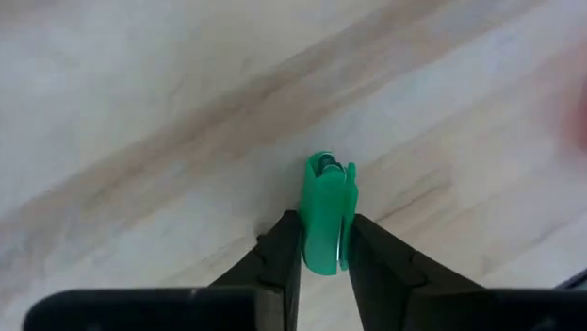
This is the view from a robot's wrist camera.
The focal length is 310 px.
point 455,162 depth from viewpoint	12.5 cm
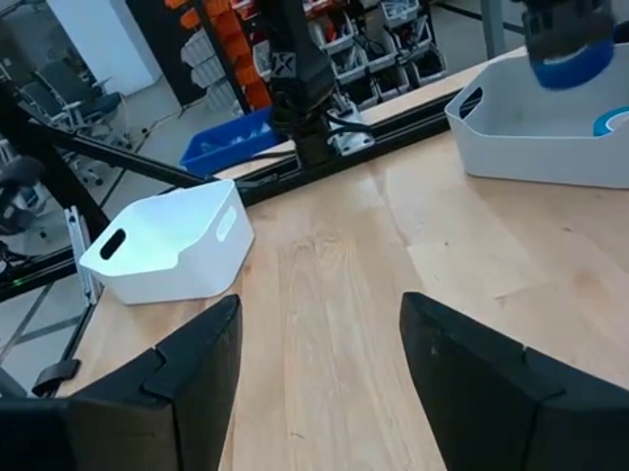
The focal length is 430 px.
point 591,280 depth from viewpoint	34.4 cm
